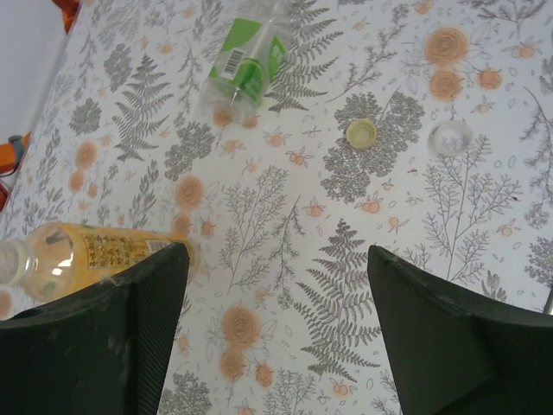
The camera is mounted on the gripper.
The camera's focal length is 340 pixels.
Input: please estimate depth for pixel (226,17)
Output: It's about 44.1 centimeters away.
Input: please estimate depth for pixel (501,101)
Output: It's about 31.7 centimeters away.
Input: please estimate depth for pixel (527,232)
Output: It's about 29.6 centimeters away.
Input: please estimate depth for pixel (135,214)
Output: It's about 44.9 centimeters away.
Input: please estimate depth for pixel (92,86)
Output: It's about 51.1 centimeters away.
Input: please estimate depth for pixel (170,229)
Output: It's about 42.6 centimeters away.
